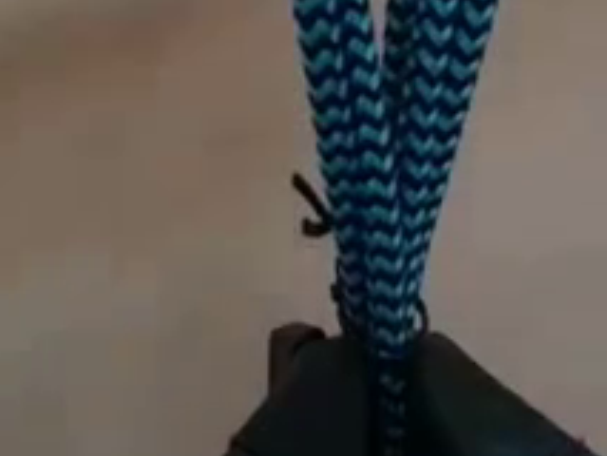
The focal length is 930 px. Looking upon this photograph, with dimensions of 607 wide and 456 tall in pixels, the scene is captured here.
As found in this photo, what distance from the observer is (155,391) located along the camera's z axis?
15.7 cm

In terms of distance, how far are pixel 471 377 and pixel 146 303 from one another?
80 mm

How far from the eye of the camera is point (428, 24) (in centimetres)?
9.3

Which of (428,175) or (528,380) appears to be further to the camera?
(528,380)

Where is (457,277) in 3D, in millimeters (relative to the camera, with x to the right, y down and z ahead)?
(27, 9, 165)

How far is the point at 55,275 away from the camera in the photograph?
157 millimetres

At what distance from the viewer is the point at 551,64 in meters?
0.170

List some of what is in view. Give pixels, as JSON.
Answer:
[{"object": "blue cable", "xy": [406, 18]}]

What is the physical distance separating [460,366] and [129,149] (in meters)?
0.085

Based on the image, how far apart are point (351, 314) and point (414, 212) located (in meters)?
0.013

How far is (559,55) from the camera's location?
171 mm

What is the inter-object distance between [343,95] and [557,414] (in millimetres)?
95

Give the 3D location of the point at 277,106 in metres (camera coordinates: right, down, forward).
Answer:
(-0.005, -0.021, 0.164)

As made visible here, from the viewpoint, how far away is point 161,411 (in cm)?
15.7

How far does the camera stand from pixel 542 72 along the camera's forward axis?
0.170 metres

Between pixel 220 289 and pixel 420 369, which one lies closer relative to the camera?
pixel 420 369

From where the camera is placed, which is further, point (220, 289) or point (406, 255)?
point (220, 289)

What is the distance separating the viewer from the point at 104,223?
6.25 inches
